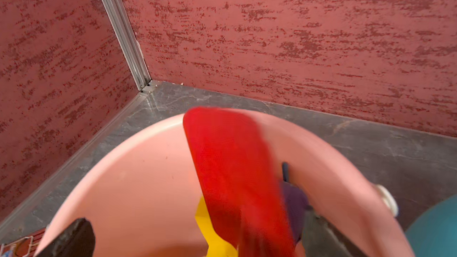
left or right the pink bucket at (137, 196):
Left
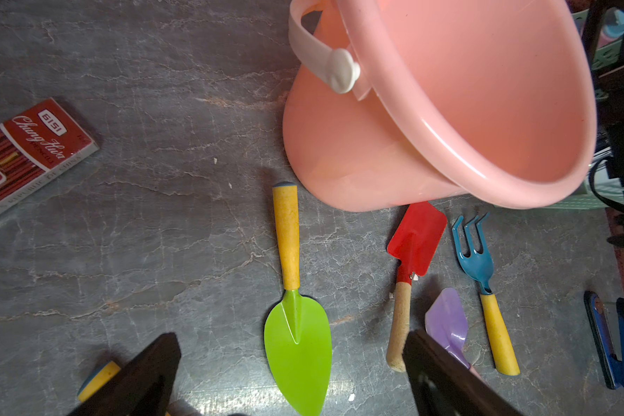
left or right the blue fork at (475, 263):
Right
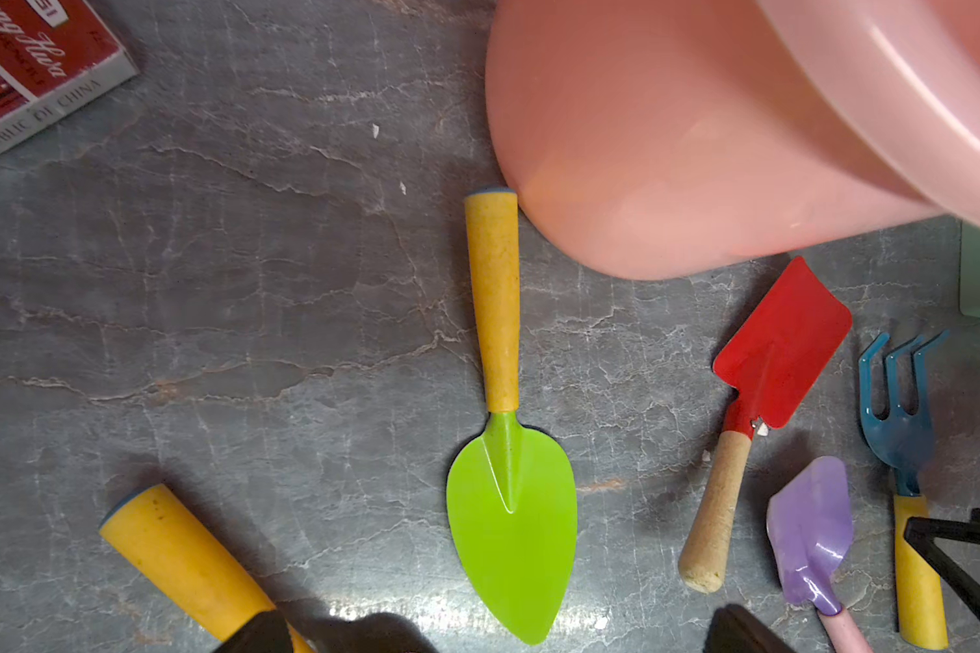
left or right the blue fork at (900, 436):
Right
